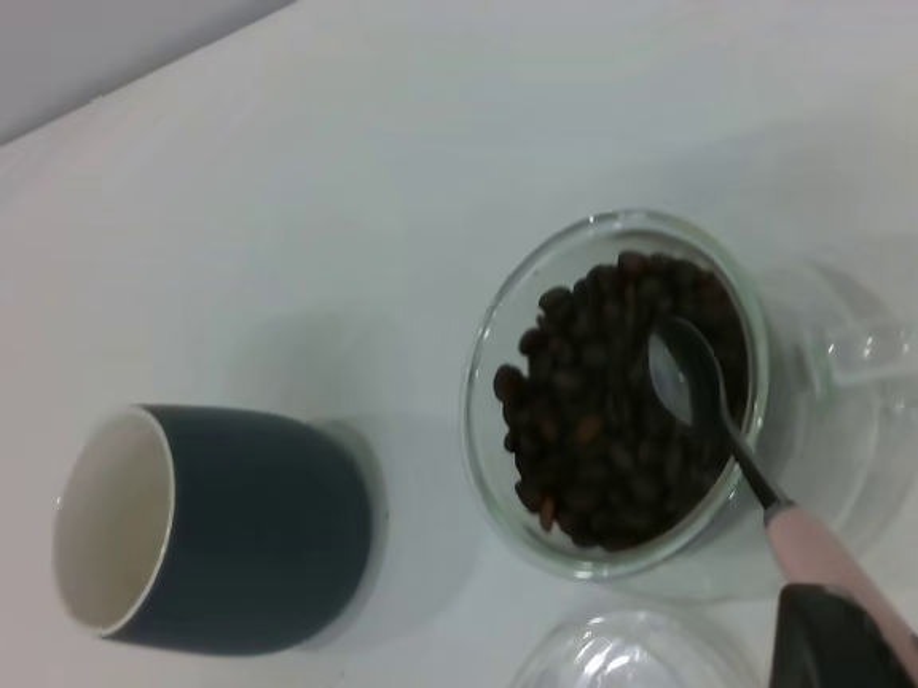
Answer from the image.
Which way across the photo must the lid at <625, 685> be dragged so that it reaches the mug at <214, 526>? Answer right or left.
left
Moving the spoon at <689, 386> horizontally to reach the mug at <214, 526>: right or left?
left
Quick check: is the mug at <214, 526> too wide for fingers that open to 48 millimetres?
yes
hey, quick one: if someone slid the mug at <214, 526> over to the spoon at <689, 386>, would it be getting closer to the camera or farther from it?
closer
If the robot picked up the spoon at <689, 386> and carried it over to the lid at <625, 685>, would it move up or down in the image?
down
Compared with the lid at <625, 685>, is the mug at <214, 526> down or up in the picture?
up
